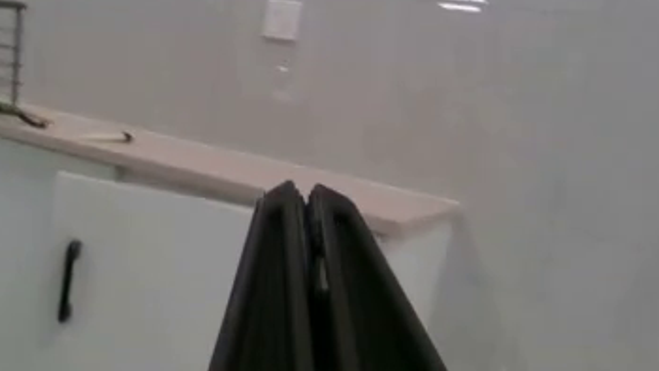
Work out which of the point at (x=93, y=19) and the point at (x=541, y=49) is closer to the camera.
point at (x=541, y=49)
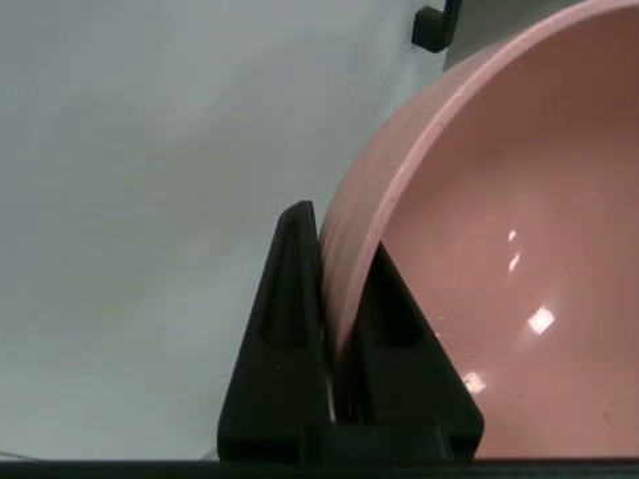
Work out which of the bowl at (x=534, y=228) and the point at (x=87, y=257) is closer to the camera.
bowl at (x=534, y=228)
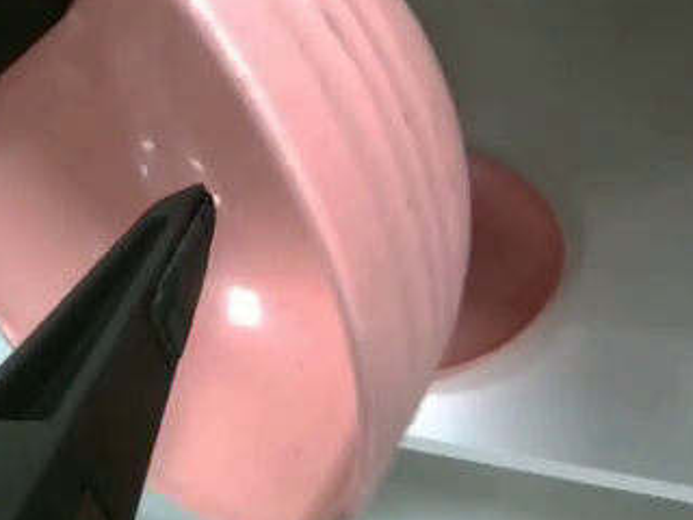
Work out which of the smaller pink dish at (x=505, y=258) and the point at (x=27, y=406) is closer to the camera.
point at (x=27, y=406)
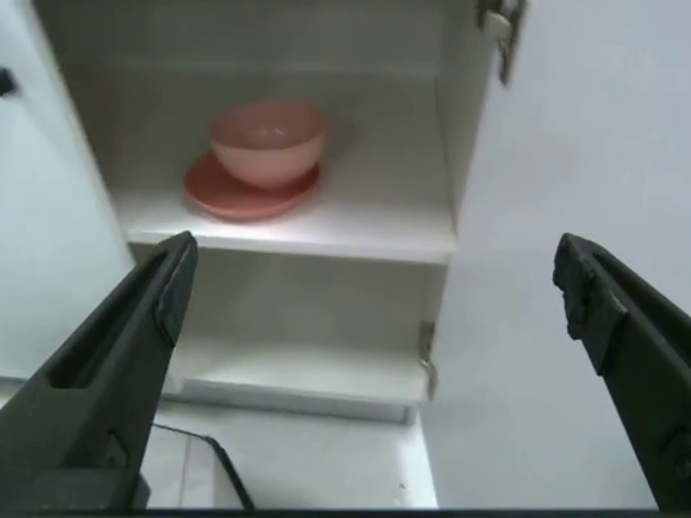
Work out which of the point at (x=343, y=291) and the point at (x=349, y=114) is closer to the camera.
point at (x=349, y=114)
